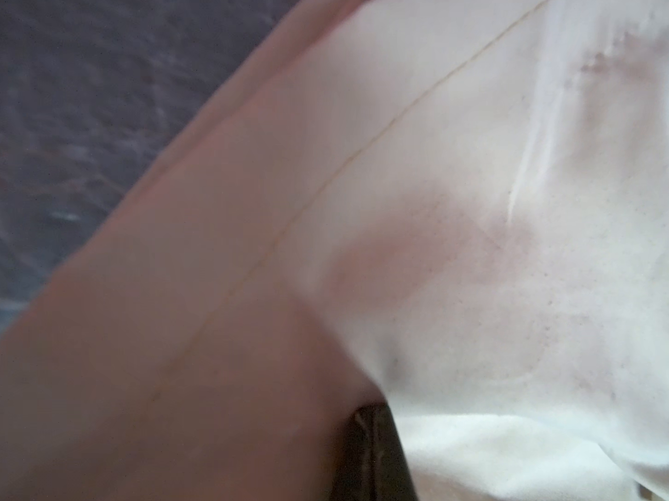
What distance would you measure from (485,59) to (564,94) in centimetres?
2.5

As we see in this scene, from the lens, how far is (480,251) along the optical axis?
7.9 cm

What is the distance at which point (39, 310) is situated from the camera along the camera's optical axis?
0.211 ft

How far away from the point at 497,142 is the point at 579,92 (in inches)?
1.05

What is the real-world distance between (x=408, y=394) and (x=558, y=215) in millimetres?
62

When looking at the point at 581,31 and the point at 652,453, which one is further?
the point at 652,453

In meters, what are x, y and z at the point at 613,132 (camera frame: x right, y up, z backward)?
(0.077, 0.030, -0.076)

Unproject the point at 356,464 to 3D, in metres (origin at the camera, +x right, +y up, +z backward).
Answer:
(0.005, -0.045, -0.071)

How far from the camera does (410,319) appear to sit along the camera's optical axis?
0.267 ft

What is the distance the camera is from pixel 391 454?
0.07 m

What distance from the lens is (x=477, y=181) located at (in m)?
0.08

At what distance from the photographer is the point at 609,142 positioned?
76mm

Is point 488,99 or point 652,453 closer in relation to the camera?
point 488,99

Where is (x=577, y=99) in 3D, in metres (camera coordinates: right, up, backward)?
(0.064, 0.037, -0.074)

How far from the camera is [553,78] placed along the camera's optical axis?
73 mm

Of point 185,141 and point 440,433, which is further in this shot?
point 440,433

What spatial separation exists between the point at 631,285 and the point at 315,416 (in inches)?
3.87

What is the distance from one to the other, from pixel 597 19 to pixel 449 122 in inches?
1.88

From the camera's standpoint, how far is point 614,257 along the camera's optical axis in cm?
8.1

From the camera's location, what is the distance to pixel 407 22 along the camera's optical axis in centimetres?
6.6
